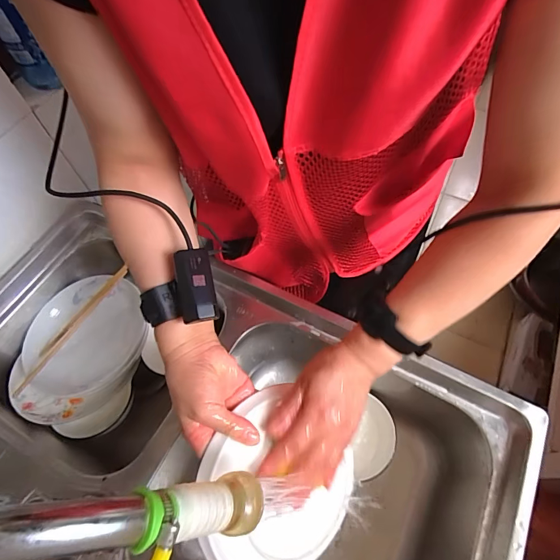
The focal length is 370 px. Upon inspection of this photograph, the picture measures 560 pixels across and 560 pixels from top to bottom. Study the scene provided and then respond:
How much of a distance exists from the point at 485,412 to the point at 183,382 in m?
0.374

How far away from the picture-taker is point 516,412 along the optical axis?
456mm

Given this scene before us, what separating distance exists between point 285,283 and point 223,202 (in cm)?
19.5

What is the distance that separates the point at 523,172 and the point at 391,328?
0.169m

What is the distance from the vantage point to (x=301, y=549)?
0.377 m

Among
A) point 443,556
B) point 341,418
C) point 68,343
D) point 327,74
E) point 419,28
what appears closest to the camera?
point 419,28

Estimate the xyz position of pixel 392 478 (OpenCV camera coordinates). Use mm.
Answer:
(177, 310, 585)

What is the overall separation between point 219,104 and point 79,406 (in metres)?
0.515

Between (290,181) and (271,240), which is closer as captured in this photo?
(290,181)

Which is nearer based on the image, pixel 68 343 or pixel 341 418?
pixel 341 418

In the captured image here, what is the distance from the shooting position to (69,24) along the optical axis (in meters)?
0.243

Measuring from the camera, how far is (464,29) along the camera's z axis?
216 mm

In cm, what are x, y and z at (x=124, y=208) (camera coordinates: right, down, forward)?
(-15.4, -7.1, 37.0)

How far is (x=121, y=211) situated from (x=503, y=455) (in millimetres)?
512

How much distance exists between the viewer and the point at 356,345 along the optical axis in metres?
0.378

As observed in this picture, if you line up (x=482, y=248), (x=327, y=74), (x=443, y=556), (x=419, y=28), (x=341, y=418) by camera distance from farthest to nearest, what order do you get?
(x=443, y=556) > (x=341, y=418) > (x=482, y=248) > (x=327, y=74) > (x=419, y=28)

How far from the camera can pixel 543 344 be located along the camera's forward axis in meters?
1.148

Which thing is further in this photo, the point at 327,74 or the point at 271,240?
the point at 271,240

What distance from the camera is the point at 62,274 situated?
69.1 cm

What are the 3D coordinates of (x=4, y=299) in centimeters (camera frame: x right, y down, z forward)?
(-43.2, 3.1, 58.4)

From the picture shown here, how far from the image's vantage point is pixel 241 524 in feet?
0.828

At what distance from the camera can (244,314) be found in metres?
0.552

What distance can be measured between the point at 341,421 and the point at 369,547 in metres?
0.320
